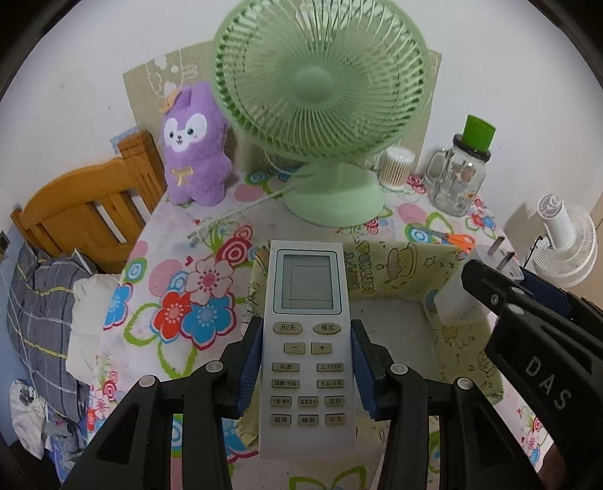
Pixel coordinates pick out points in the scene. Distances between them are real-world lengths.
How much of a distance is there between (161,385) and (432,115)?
1.753 feet

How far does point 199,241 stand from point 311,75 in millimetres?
279

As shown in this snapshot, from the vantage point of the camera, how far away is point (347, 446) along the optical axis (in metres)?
0.078

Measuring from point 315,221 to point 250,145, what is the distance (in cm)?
21.8

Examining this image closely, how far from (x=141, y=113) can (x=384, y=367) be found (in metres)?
0.545

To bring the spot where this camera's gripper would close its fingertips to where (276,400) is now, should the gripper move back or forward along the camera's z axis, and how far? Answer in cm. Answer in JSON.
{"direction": "back", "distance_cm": 4.1}

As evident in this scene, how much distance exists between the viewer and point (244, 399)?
0.071 m

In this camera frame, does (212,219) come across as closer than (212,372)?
No

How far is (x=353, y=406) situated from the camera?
90 millimetres

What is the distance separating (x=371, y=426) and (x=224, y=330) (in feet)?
0.611

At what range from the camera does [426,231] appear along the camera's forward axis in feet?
1.112

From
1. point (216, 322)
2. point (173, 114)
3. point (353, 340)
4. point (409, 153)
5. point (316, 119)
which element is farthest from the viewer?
point (409, 153)

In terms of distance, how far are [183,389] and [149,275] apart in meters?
0.299

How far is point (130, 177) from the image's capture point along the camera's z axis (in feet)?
1.252

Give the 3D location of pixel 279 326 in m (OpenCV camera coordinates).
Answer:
(-0.012, 0.030, 0.109)

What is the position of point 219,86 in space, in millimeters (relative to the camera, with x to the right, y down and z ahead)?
(-87, -182, 174)

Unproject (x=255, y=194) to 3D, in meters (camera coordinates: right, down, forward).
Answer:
(-0.088, -0.124, 0.397)

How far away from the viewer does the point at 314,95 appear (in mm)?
159

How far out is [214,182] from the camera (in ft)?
1.170

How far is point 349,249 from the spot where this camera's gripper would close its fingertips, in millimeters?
89

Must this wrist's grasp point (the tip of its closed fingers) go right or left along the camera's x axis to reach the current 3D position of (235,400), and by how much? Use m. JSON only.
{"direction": "left", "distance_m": 0.022}

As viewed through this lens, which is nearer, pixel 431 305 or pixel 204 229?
pixel 431 305

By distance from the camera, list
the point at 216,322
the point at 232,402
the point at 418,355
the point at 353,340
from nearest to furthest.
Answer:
the point at 232,402 < the point at 353,340 < the point at 418,355 < the point at 216,322

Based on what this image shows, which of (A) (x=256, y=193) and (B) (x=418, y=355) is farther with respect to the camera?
(A) (x=256, y=193)

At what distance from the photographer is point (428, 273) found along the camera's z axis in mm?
216

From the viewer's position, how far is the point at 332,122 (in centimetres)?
18.4

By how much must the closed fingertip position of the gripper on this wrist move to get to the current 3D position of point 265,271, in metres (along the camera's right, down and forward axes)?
(-0.031, -0.028, 0.058)
